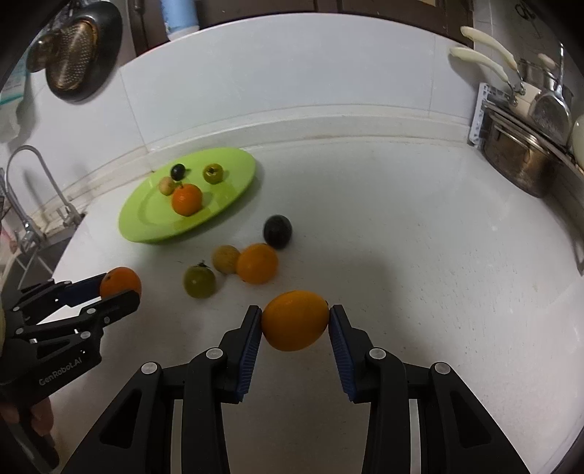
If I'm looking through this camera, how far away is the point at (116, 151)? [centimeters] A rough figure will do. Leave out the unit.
33

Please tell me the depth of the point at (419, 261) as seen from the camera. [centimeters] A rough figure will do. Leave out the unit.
18

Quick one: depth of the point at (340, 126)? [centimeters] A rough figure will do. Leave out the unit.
36

